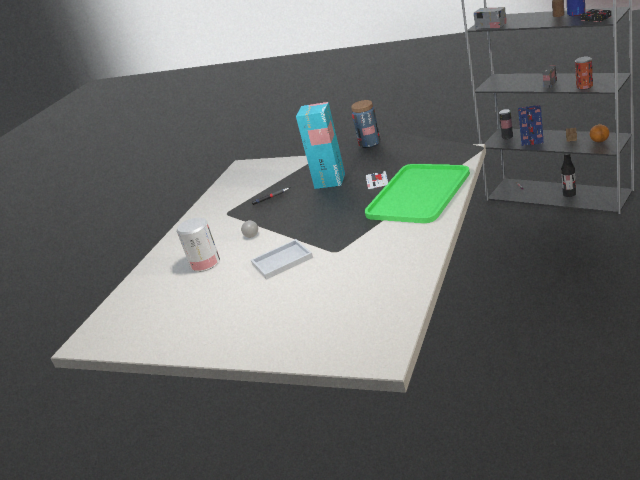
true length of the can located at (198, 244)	0.12 metres
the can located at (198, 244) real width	0.07 metres
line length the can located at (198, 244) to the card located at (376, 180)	0.52 metres
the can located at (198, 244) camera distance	1.66 metres
